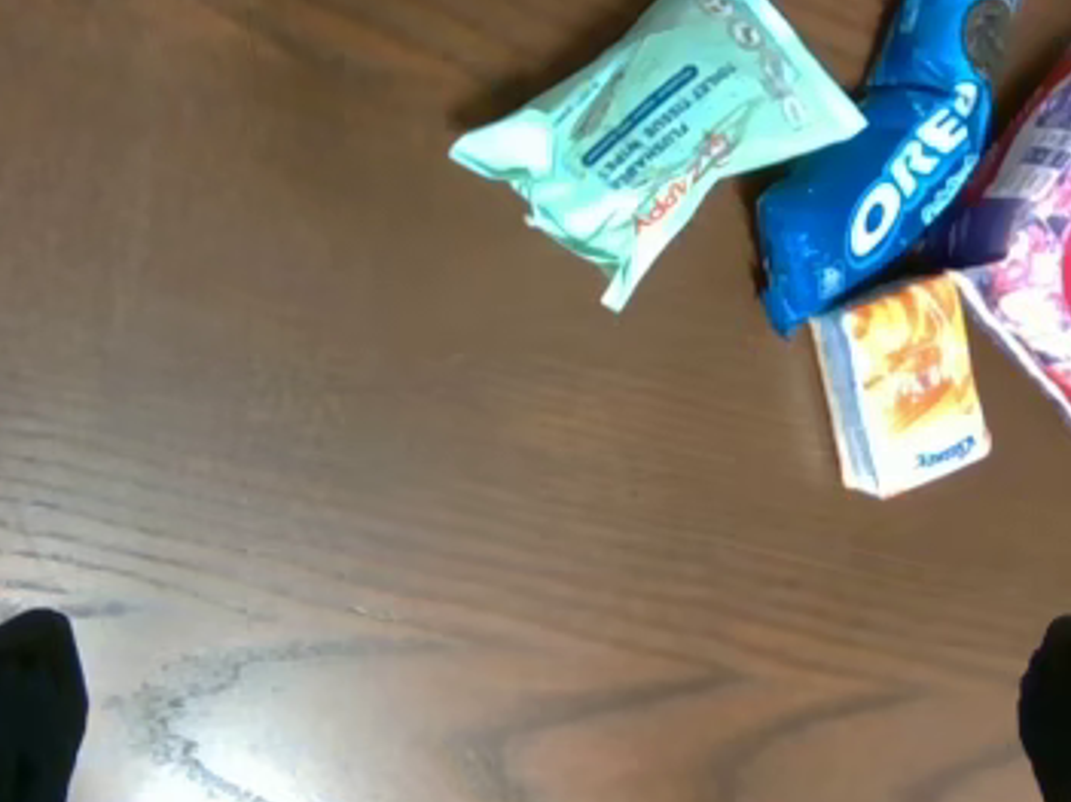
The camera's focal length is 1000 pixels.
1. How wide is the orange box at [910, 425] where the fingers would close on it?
2 in
